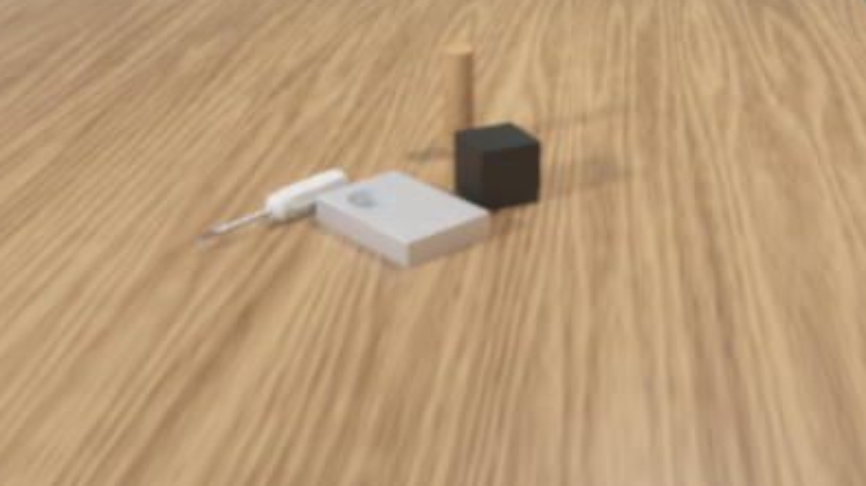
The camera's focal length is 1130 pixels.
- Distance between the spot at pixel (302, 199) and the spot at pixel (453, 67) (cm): 13.7
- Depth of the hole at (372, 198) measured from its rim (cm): 0.9
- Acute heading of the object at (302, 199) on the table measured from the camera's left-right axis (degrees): 47
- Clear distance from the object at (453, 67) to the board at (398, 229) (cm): 7.0
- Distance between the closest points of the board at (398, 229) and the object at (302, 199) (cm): 0.6
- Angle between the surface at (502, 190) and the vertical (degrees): 0
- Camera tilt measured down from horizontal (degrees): 26
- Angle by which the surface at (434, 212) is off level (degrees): 0
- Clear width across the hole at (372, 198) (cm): 2.8
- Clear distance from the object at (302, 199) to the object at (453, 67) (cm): 9.0
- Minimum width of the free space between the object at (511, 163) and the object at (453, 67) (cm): 4.9
